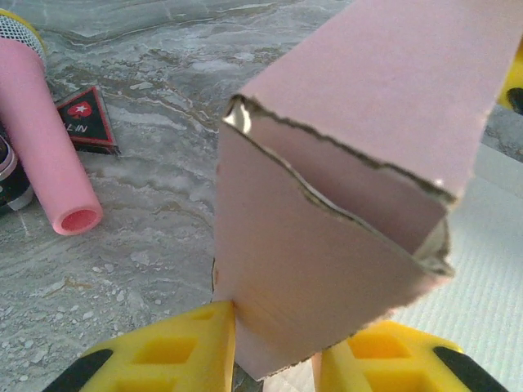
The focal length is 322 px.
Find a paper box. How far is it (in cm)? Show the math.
Pixel: (327, 246)
Endpoints: (218, 140), (451, 208)
Span in the image = √((451 − 218)² + (208 − 140)²) = 243 px
Actual span ≈ 3.3 cm
Depth = focal length × actual span ÷ span in the image = 322 × 3.3 ÷ 243 = 4.4 cm
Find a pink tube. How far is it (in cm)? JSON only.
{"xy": [45, 139], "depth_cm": 16.2}
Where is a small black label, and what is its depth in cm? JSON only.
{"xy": [82, 118], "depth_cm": 20.8}
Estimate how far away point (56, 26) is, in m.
0.278
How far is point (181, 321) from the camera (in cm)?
7.6
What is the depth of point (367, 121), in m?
0.045
